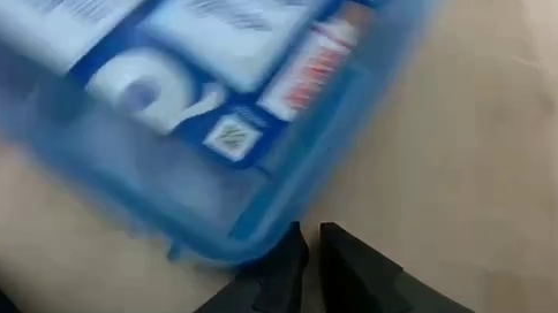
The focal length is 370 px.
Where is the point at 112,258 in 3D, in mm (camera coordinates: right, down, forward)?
(-44, 27, 97)

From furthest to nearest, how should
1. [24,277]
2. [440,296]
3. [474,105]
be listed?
[474,105] > [24,277] > [440,296]

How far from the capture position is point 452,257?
0.104m

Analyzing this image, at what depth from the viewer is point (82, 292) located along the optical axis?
0.093 metres

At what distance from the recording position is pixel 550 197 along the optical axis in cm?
11.3

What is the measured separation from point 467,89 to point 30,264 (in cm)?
14.3

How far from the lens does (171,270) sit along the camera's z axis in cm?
9.7

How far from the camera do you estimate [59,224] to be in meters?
0.100

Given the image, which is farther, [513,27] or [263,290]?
[513,27]

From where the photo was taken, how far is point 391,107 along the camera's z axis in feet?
0.403

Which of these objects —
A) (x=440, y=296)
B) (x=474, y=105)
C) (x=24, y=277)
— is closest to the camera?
(x=440, y=296)

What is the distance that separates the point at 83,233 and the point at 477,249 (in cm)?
11.0

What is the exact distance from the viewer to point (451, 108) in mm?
124

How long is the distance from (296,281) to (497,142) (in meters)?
0.088

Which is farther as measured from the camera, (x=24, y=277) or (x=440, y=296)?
(x=24, y=277)

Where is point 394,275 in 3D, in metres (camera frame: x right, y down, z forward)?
(0.022, 0.023, 0.070)

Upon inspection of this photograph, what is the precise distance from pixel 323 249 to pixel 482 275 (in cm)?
4.8

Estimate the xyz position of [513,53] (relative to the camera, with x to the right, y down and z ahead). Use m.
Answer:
(0.084, -0.037, 0.135)

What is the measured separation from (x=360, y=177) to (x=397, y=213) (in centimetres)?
1.5

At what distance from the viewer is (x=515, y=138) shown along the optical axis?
12.1cm

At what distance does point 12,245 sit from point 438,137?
128 mm

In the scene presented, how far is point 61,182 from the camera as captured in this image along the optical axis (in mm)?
105

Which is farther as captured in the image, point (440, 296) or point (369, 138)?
point (369, 138)
